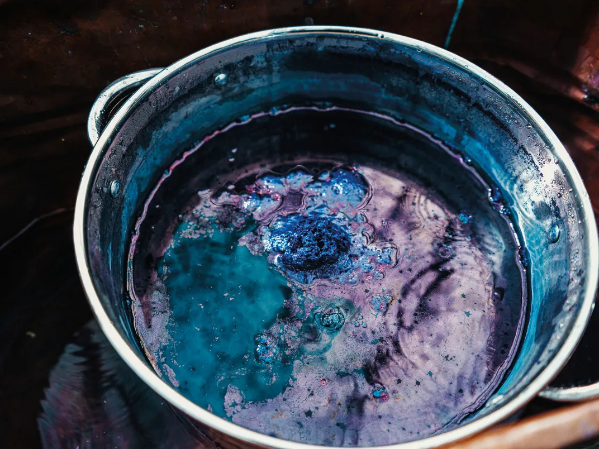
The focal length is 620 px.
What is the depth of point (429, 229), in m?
0.46
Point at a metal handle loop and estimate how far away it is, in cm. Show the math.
Position in the image: (114, 100)
Edge pixels: (88, 135), (161, 67)
Span in the image = √((161 - 88)² + (135 - 67)²) = 100 px
Real span ≈ 6.8 cm
Depth = focal length × real span / span in the image = 620 × 6.8 / 100 = 42.2 cm
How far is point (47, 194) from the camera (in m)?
0.54
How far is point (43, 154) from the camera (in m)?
0.52
